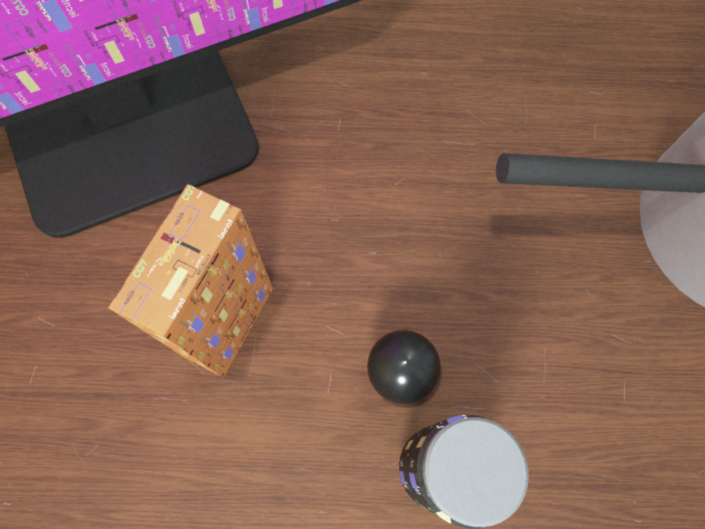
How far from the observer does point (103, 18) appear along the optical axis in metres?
0.451

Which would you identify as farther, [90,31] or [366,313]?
[366,313]

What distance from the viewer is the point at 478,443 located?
358 mm

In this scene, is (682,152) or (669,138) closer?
(682,152)

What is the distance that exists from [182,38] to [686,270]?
47.7 centimetres

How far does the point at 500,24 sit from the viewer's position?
2.090ft

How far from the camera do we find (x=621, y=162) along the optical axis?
0.445 metres

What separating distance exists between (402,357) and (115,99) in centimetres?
35.1

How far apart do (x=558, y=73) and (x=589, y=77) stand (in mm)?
33

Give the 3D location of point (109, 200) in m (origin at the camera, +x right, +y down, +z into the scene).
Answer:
(-0.226, -0.059, 0.555)

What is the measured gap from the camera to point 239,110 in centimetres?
58.8

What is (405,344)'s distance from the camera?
47.0cm

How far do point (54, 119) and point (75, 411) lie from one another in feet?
0.924

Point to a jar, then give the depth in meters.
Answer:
(465, 471), 0.353 meters

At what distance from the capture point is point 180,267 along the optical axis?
0.356m

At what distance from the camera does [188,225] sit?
36.4 centimetres

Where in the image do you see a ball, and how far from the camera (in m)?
[404, 367], 0.462 m

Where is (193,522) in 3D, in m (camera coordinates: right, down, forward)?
(-0.128, 0.207, 0.480)

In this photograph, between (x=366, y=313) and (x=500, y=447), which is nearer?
(x=500, y=447)
